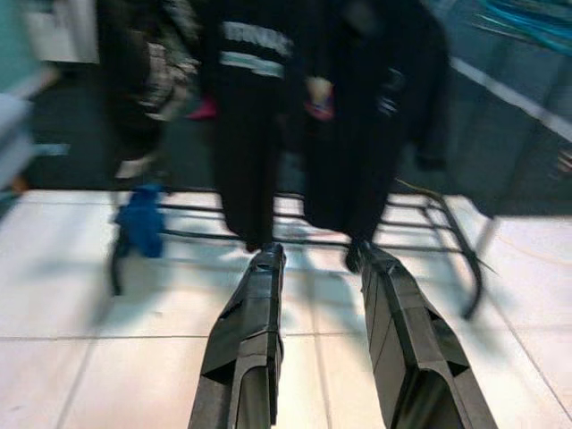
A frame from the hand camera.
Of the surface at (180, 87) and the surface at (496, 308), the one in front from the camera's view is the surface at (180, 87).
A straight line from the chest at (255, 49) to the surface at (272, 322) would be 66 cm long.
Measured from the camera, the surface at (309, 274) sits behind the chest at (255, 49) by 37 cm.
The camera sees the surface at (307, 316) at a depth of 92 cm.
From the viewpoint of this photo, the surface at (134, 164) is 71 cm away.
For the surface at (272, 322) versus the surface at (153, 108), the deeper object is the surface at (153, 108).
